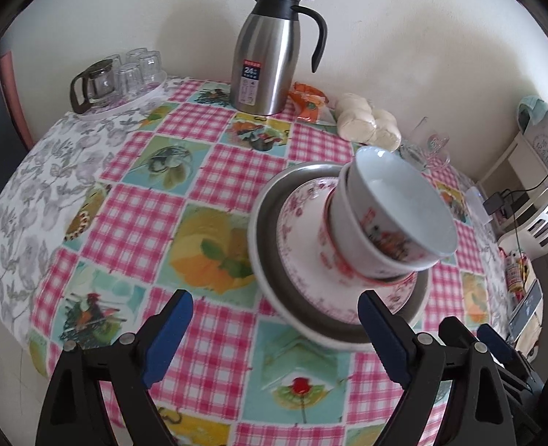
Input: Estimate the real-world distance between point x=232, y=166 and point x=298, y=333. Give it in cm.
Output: 25.1 centimeters.
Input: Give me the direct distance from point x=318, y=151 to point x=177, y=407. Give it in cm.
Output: 43.1 centimeters.
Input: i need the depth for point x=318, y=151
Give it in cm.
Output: 38.8 centimeters.
